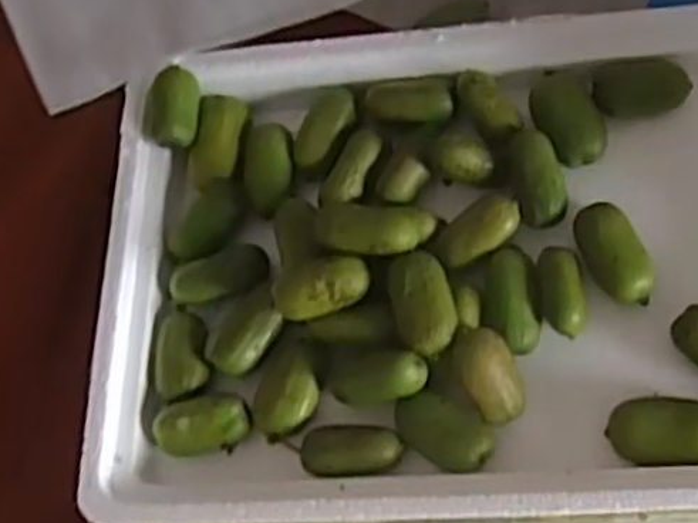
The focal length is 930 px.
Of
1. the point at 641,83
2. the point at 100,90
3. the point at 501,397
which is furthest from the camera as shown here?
the point at 100,90

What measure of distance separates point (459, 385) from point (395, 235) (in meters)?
0.07

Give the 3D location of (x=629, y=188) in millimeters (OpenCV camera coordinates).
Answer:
(134, -35, 432)

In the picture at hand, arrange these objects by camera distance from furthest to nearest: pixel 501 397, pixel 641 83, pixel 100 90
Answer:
pixel 100 90
pixel 641 83
pixel 501 397

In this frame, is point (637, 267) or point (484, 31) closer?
point (637, 267)

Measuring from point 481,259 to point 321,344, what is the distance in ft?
0.27

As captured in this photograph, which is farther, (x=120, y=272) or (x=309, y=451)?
(x=120, y=272)

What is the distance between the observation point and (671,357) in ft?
1.30

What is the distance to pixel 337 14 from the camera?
50.4cm

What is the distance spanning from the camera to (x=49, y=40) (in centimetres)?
50.4

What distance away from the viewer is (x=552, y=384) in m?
0.41

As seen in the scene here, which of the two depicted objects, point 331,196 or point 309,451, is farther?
point 331,196

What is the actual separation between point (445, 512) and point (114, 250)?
20.2 centimetres

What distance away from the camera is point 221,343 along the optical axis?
43.8 centimetres

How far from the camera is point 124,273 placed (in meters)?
0.46

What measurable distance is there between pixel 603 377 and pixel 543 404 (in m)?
0.03

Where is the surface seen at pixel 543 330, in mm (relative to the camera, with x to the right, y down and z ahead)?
(88, 31, 411)

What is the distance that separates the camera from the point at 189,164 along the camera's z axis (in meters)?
0.48

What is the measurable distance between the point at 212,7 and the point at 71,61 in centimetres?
7.5

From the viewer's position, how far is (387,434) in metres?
0.41

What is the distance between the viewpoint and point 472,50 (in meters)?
0.45

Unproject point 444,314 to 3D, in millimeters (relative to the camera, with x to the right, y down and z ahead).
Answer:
(41, 23, 399)
